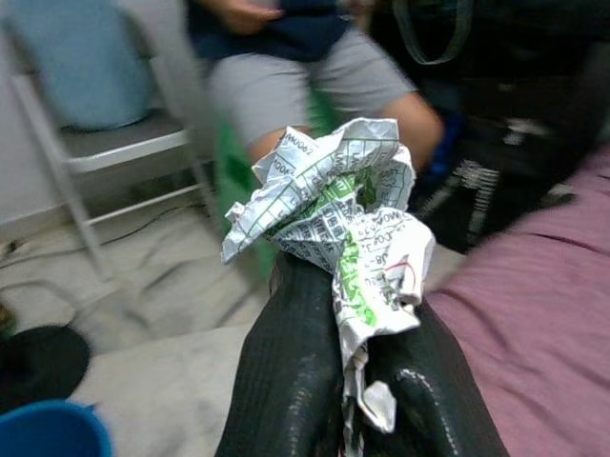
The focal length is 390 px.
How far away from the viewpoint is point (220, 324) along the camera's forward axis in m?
1.041

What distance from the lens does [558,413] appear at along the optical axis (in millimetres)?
358

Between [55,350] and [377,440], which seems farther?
[55,350]

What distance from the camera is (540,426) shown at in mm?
349

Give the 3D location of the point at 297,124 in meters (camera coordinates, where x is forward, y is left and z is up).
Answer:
(0.791, 0.014, 0.206)

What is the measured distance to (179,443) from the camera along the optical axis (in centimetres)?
82.9

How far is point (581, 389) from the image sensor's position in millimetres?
379

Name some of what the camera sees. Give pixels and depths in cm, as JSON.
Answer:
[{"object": "crumpled paper wad", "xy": [335, 210], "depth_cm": 7.7}]

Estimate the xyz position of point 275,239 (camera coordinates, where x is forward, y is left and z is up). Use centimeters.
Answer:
(8.0, 0.6, -0.3)

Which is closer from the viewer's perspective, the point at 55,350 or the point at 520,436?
the point at 520,436

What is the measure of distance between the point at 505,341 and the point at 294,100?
0.600 meters

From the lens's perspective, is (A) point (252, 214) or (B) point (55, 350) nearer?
(A) point (252, 214)

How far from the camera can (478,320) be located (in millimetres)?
452

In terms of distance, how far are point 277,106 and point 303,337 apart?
2.561 feet

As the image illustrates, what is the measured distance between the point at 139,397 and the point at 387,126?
0.992 metres

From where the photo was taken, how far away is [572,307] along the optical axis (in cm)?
47.5

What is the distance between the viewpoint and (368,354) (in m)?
0.062

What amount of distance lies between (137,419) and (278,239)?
37.81 inches
